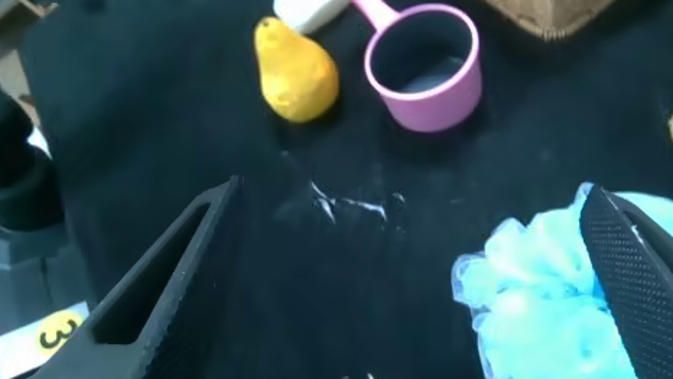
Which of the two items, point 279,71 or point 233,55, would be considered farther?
point 233,55

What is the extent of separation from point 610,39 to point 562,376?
0.919 feet

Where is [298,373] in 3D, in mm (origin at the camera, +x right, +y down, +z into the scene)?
(-28, 137, 345)

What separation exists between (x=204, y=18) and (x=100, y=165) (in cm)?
20.5

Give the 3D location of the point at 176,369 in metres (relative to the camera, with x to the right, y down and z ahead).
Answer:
(-0.029, 0.033, 0.086)

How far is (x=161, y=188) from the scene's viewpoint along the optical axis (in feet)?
1.593

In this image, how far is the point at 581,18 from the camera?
370mm

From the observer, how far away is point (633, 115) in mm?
325

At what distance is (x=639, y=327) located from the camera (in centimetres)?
9.2

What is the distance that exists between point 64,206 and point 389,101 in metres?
0.389

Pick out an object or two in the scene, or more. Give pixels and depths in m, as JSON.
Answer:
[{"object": "puff", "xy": [584, 324], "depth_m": 0.202}]

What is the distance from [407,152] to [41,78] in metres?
0.533

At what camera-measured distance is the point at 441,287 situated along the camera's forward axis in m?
0.329

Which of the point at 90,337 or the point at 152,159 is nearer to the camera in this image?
the point at 90,337

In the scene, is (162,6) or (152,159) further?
(162,6)

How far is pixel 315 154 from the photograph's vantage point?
0.426 meters

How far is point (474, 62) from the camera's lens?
0.340 metres

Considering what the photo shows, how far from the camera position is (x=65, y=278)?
53.0cm
